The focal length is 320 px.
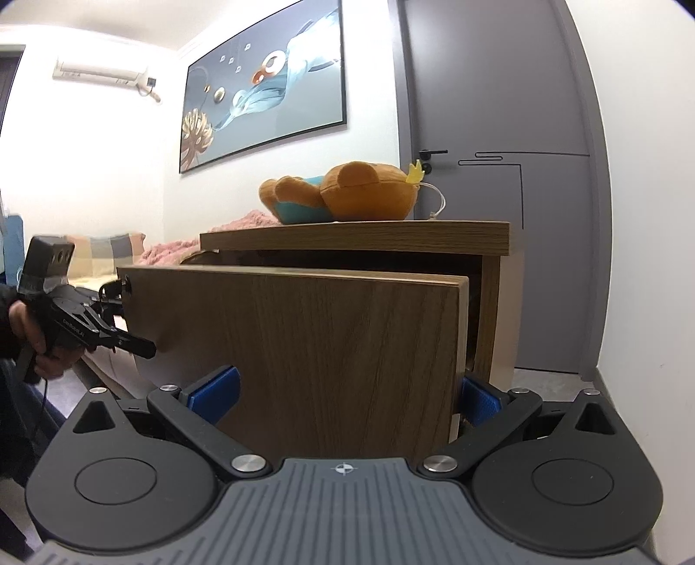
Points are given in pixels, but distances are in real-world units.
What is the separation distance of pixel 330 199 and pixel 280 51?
179.8 centimetres

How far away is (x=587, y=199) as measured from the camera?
1024mm

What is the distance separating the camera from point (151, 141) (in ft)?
6.88

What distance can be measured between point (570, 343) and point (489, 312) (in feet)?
4.25

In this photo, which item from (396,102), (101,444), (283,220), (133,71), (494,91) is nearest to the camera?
(101,444)

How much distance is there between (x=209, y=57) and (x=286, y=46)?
0.83 meters

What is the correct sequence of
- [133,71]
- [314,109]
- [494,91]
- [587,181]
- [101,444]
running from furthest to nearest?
[133,71]
[314,109]
[494,91]
[587,181]
[101,444]

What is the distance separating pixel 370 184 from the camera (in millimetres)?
322

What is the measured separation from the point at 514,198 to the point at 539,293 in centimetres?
41.4

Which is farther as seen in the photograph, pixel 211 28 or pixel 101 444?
pixel 211 28

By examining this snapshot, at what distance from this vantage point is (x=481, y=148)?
120.8 cm

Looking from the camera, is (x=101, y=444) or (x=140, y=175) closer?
(x=101, y=444)

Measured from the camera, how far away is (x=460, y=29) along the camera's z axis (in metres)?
1.09

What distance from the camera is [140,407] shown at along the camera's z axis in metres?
0.08

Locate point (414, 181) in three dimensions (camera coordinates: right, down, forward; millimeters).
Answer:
(75, -124, 339)

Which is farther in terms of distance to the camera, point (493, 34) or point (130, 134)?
point (130, 134)

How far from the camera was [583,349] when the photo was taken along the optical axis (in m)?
1.13

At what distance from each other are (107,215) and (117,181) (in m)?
0.28

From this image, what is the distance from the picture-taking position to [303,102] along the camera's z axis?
4.923 ft

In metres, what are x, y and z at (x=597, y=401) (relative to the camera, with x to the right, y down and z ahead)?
(0.076, 0.033, 0.073)

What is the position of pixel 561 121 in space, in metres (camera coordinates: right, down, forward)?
(0.902, -0.722, 0.998)

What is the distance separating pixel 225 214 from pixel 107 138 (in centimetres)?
125.1

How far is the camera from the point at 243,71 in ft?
5.45
